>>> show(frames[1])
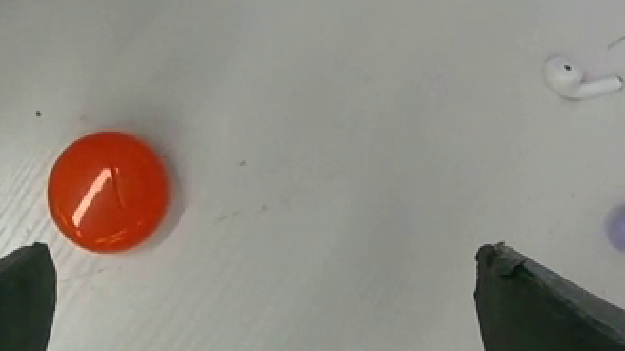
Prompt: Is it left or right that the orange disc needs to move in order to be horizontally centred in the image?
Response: Right.

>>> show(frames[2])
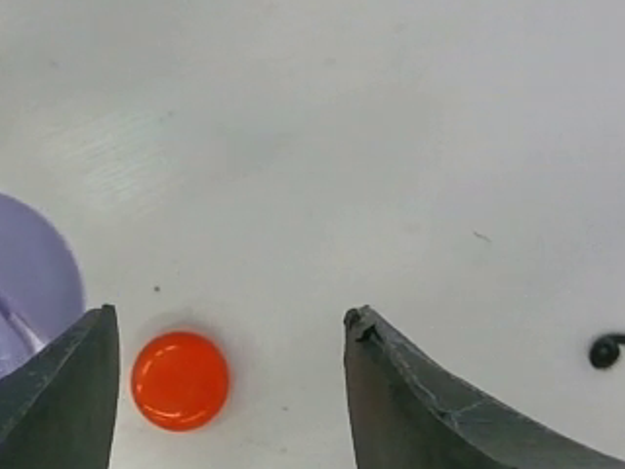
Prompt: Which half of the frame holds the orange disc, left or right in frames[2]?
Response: Left.

